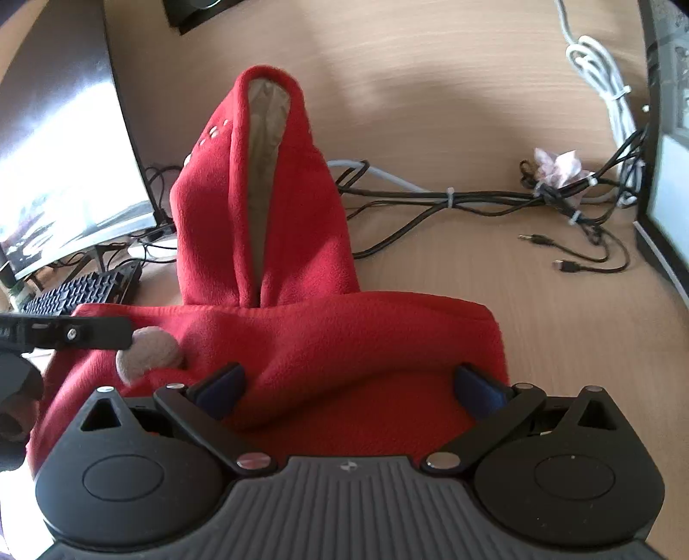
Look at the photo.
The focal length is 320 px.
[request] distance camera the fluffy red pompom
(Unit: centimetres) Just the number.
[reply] no fluffy red pompom visible
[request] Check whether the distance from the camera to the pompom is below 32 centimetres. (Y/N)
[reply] Y
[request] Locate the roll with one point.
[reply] not in this picture
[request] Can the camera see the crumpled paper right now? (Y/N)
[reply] Y
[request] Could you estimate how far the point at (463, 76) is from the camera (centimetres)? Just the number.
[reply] 24.6
